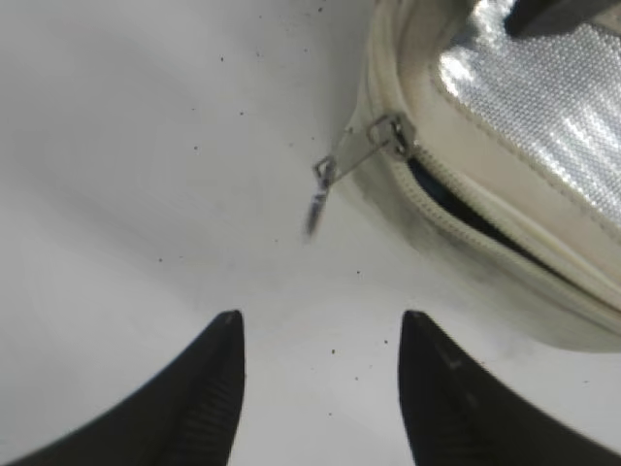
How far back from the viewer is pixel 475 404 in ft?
0.25

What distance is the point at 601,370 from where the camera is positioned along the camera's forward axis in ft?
0.82

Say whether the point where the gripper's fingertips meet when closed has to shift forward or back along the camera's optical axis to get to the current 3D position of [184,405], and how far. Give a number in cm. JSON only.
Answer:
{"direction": "back", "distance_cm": 4.3}

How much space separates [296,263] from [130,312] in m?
0.09

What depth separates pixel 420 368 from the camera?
0.10m

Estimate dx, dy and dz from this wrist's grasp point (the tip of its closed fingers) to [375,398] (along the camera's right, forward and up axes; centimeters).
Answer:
(3.0, 12.5, -5.7)

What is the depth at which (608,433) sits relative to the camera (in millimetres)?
249

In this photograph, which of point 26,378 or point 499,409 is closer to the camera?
point 499,409

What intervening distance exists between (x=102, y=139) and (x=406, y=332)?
0.20 meters

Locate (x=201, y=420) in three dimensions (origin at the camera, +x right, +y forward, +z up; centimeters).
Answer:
(-1.9, 8.3, -3.5)

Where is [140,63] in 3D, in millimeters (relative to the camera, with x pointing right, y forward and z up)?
(-88, 249, 80)

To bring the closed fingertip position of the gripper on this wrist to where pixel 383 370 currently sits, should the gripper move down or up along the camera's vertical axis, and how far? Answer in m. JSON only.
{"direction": "down", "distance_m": 0.043}

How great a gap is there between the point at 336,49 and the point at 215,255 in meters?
0.13

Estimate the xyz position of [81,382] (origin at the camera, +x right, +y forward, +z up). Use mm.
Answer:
(-113, 238, -81)

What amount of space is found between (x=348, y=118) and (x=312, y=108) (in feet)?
0.07

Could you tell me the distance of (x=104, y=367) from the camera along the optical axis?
23.9 cm

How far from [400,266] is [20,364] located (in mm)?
195

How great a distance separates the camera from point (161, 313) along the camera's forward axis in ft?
0.79

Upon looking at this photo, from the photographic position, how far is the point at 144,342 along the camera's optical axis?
0.789ft

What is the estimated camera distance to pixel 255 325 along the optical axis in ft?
0.80

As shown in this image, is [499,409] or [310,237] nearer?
[499,409]

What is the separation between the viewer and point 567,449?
2.52 inches

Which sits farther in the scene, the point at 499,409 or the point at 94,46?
the point at 94,46

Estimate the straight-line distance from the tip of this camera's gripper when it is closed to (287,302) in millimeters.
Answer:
127
